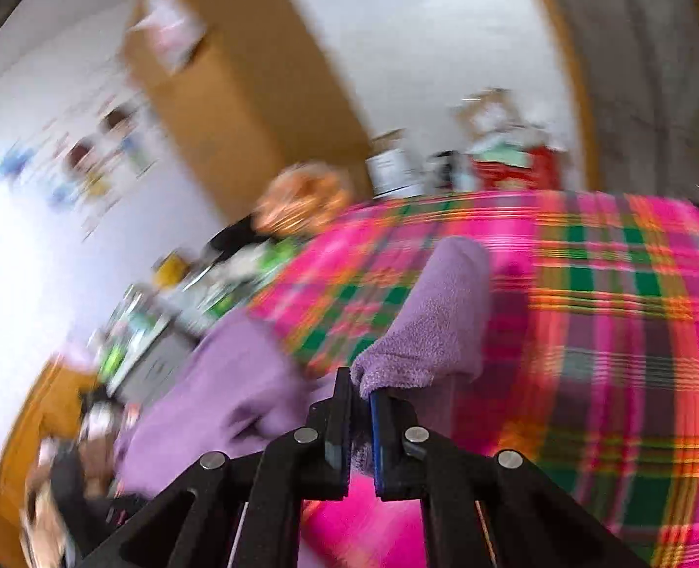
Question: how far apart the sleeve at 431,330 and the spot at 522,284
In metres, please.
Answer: The vector from the sleeve at 431,330 to the spot at 522,284 has a length of 0.164m.

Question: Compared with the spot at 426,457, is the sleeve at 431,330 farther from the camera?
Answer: yes

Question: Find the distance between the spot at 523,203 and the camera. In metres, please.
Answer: In camera coordinates, the spot at 523,203 has a depth of 0.334m.

